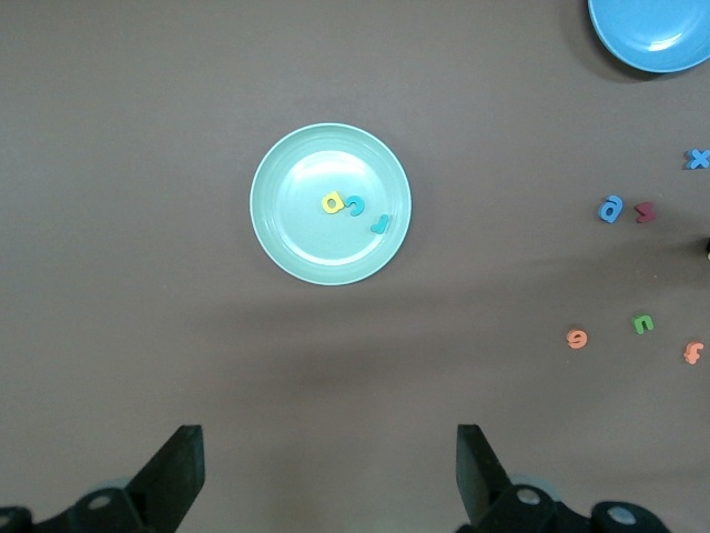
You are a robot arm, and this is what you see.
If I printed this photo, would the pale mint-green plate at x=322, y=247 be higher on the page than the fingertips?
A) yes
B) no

A

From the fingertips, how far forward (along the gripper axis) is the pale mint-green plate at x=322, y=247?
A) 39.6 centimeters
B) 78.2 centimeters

A

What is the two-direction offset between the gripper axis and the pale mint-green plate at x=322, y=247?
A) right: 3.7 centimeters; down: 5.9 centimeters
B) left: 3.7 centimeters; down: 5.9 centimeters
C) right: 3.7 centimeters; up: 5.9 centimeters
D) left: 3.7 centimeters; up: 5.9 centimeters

D

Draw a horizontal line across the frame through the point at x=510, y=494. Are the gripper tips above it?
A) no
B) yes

B

